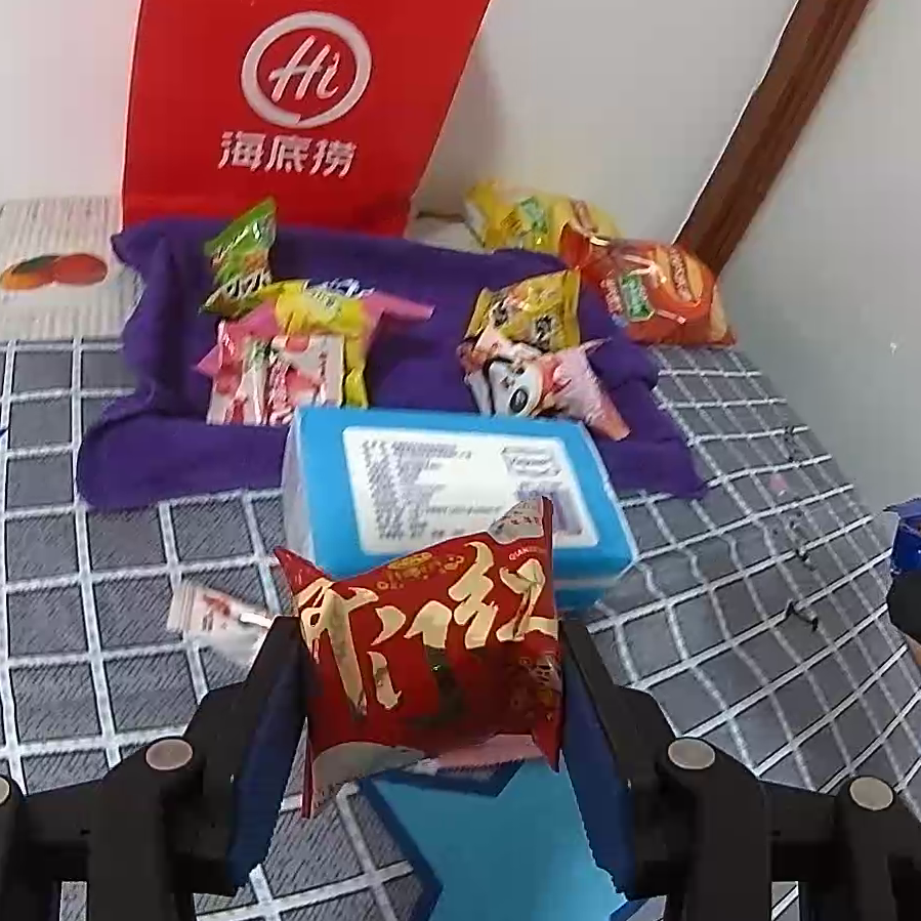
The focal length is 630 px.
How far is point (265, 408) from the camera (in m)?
0.319
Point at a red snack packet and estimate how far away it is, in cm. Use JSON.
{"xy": [434, 664], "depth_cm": 10.2}
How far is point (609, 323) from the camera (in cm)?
47.3
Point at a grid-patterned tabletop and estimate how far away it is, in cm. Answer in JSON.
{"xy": [29, 683], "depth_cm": 21.1}
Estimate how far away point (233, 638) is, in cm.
25.9
